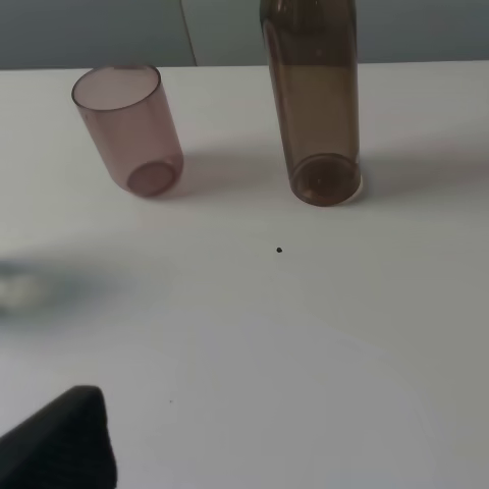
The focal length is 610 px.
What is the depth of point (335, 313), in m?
0.42
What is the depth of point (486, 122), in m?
0.54
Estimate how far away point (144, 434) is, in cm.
37.0
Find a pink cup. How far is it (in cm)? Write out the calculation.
Location: (128, 128)
Edges: (110, 67), (147, 196)
Span in the image = sqrt((147 - 110)^2 + (196 - 67)^2) = 134 px
True span: about 10.4 cm
Distance from the camera = focal length * true span / span in the image = 610 * 10.4 / 134 = 47.3 cm
